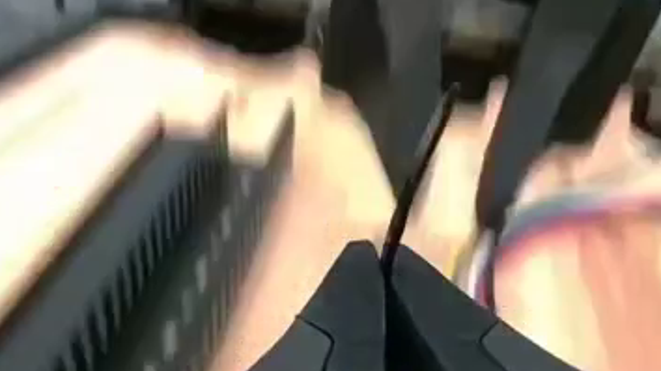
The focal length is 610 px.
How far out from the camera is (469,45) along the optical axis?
17.9 cm

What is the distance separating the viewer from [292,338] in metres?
0.070

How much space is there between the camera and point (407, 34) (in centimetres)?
14.0

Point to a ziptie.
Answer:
[421, 174]

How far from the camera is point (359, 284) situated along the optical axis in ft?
0.284

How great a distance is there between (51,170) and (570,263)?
0.341 m

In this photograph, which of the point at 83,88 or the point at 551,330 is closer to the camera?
the point at 551,330

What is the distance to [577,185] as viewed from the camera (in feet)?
1.448

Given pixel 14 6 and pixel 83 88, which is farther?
pixel 14 6

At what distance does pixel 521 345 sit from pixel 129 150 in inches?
16.11

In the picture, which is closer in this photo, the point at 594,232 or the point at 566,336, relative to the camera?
the point at 566,336

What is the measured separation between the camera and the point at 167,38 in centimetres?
63.9

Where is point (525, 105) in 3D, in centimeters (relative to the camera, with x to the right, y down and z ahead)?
(4.3, -1.8, 13.2)

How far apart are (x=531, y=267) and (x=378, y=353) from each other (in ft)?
1.026

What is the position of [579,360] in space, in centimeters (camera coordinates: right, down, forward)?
(12.2, 8.6, 29.9)

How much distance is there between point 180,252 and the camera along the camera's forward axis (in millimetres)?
343

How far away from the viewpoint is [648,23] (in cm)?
16.2

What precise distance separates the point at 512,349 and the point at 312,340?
22mm
